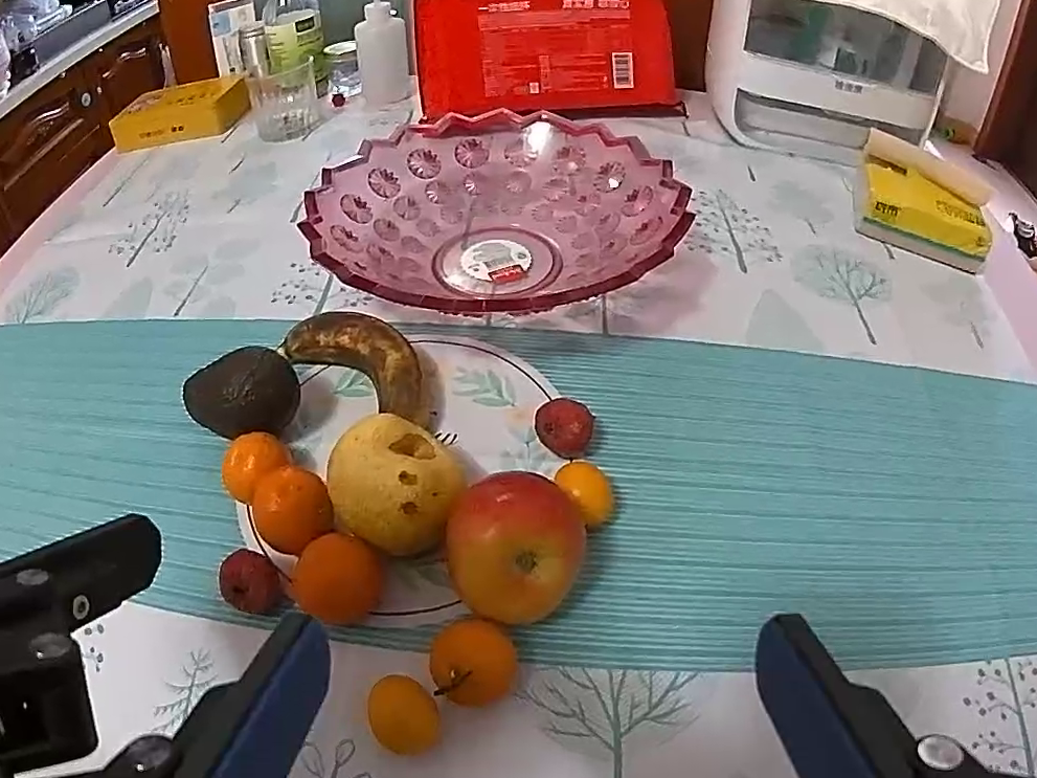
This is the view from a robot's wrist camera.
depth to the apple @ (514,527) (m):
0.27
the apple @ (514,527) measured width (m):
0.06
the pink translucent scalloped fruit bowl @ (496,209) camera depth (m):
0.51
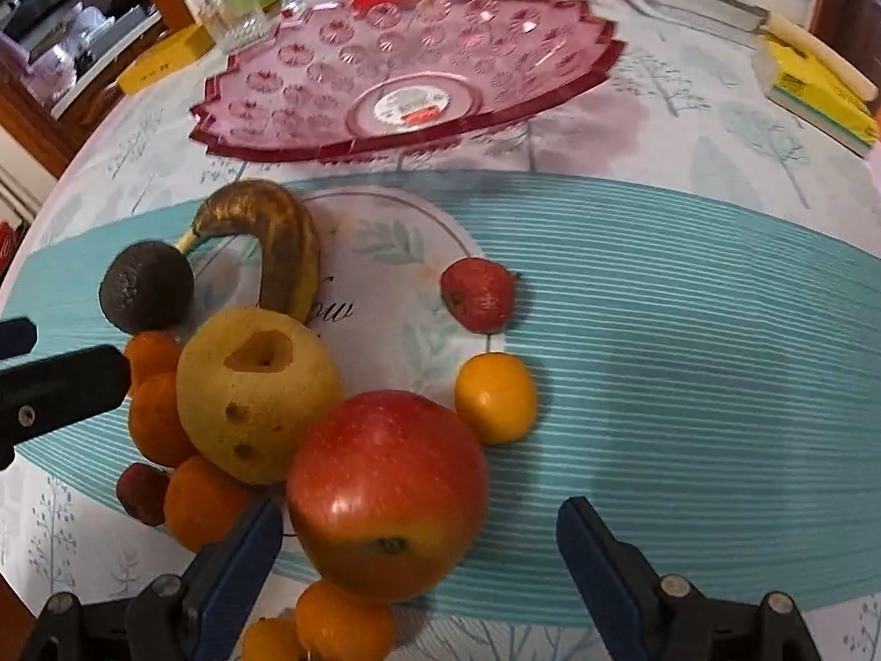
depth to the pink translucent scalloped fruit bowl @ (416,64) (m):
0.26
the apple @ (390,477) camera depth (m):
0.11
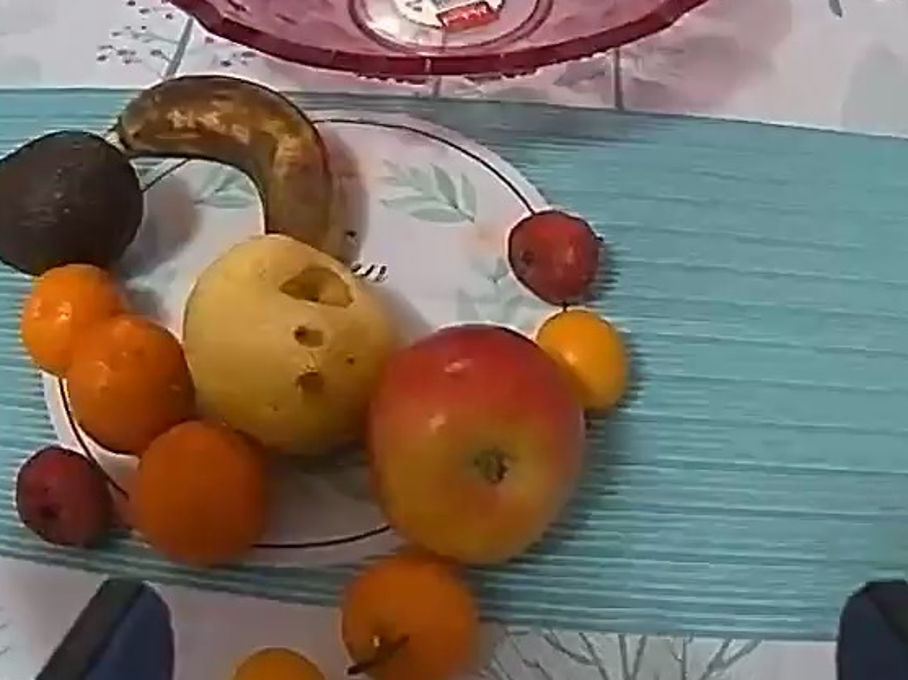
depth to the apple @ (478,423) (m):
0.27
